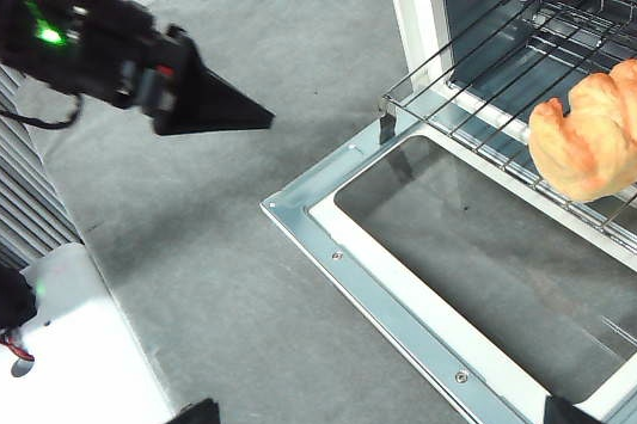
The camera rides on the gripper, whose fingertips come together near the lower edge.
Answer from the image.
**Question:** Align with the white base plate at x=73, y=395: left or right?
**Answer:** left

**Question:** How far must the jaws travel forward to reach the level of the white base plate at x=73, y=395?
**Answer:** approximately 234 millimeters

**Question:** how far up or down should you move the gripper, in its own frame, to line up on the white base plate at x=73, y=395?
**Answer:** 145 millimeters down

